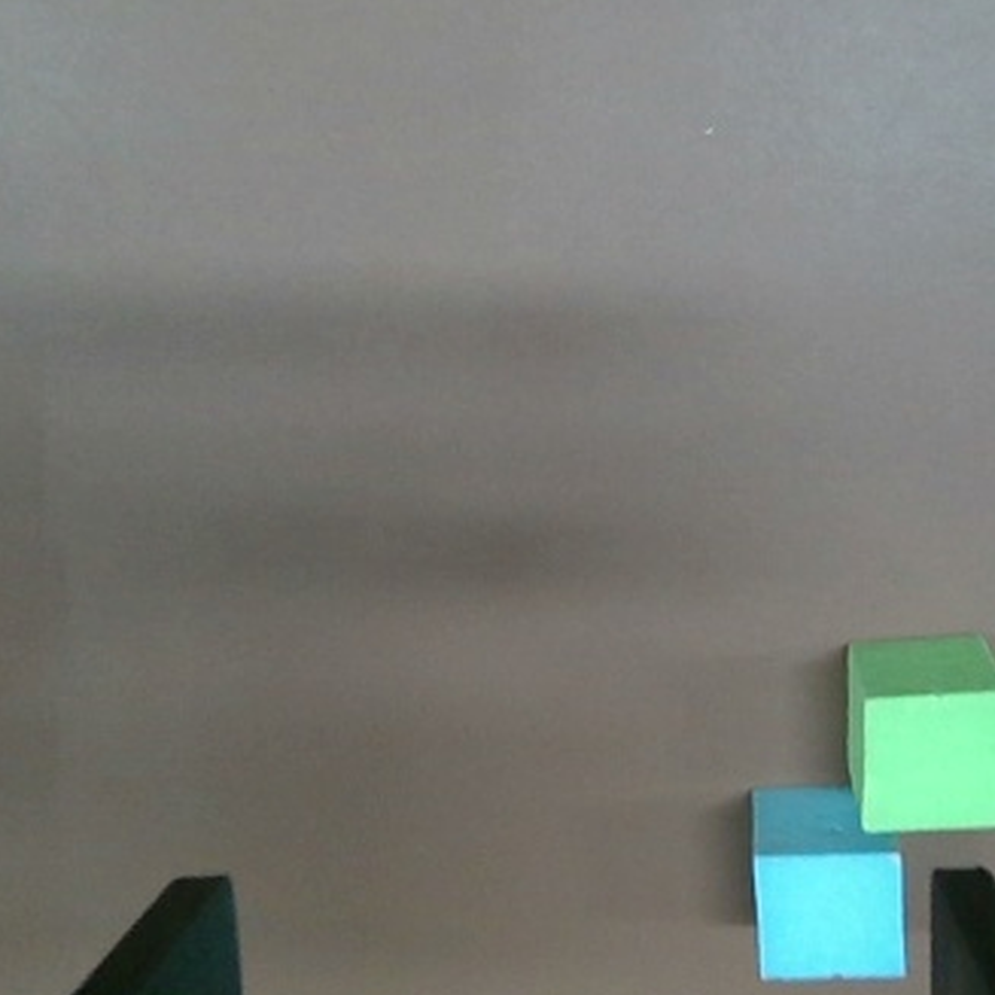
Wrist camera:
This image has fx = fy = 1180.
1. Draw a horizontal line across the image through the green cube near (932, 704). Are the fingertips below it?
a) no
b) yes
b)
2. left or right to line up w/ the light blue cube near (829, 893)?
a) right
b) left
a)
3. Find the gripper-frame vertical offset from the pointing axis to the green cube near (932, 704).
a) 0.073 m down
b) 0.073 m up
a)
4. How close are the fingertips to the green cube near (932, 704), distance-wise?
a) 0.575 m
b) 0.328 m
b)
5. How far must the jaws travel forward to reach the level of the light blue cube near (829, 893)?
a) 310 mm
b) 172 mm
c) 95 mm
a)
